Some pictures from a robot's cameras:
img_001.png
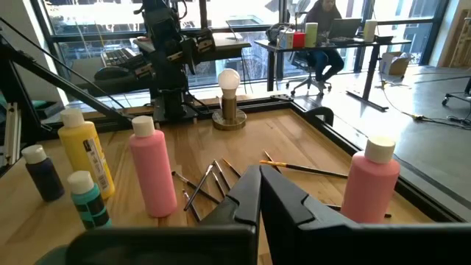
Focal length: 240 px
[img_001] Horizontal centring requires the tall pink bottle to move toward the right.
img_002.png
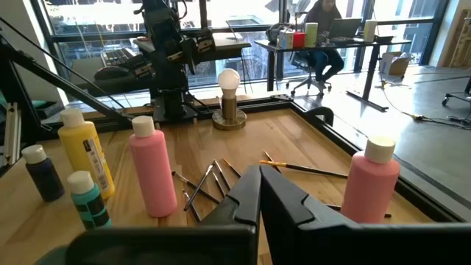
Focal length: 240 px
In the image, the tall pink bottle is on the left.
